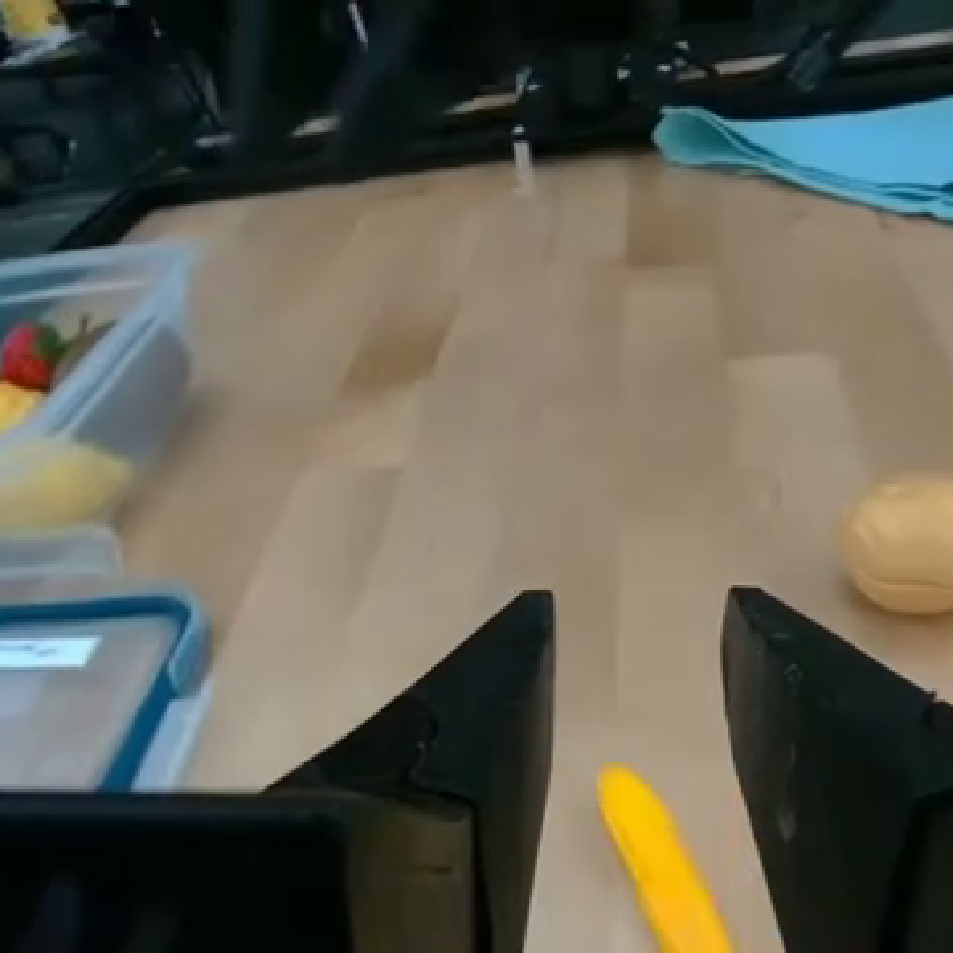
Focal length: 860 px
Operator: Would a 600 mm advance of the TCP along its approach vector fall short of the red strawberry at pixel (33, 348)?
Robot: No
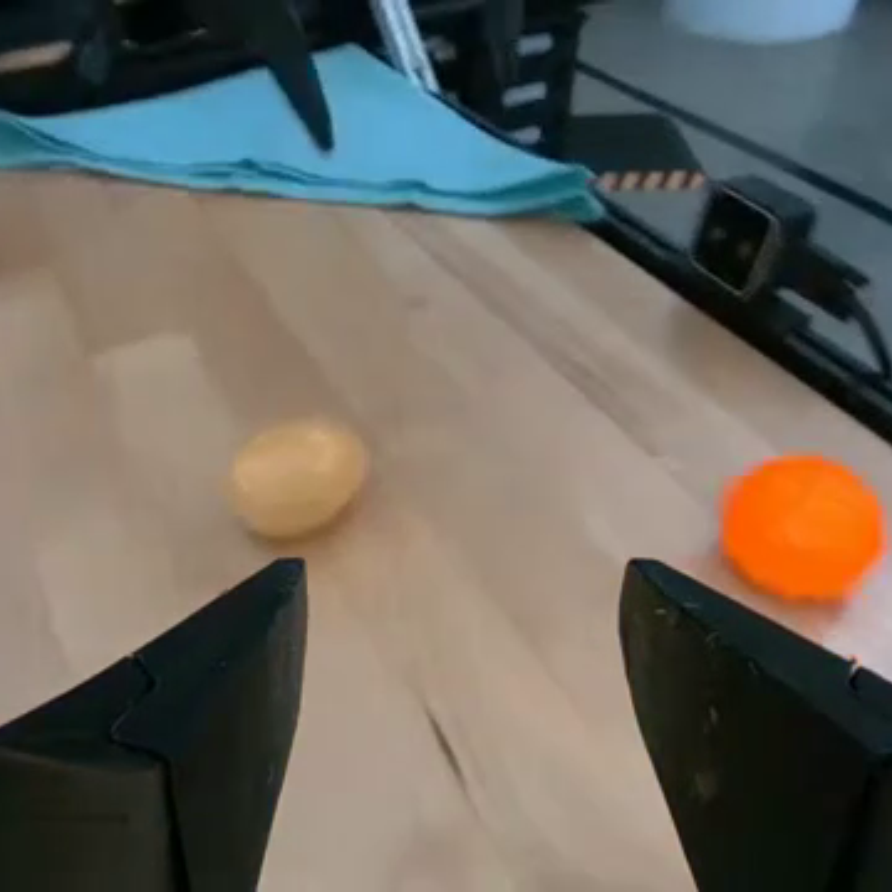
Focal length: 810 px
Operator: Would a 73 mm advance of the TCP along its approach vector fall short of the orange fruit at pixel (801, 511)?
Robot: Yes
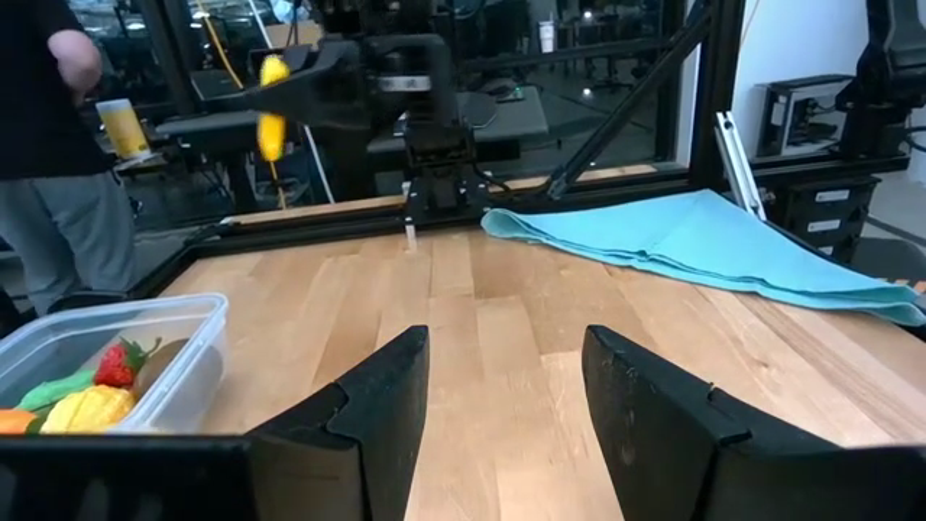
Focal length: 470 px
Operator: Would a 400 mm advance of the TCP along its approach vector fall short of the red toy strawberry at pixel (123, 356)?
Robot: No
